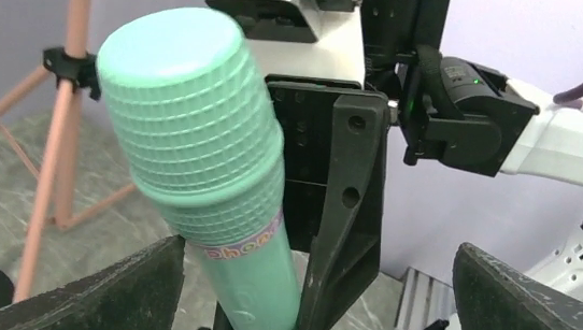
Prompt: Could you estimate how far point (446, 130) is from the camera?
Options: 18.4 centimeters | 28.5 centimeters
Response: 28.5 centimeters

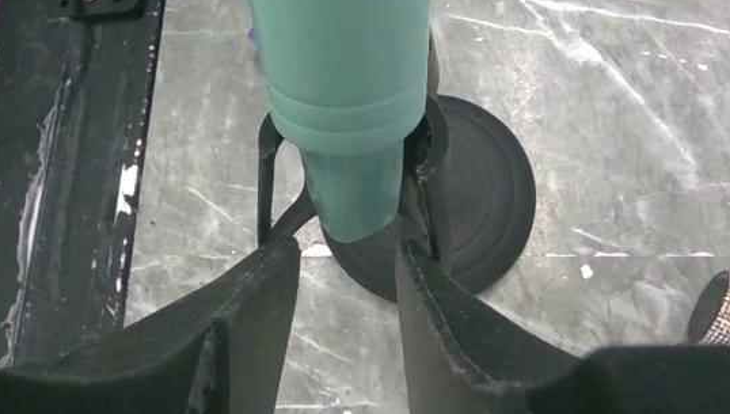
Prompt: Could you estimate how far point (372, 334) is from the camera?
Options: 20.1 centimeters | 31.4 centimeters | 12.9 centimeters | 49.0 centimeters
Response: 31.4 centimeters

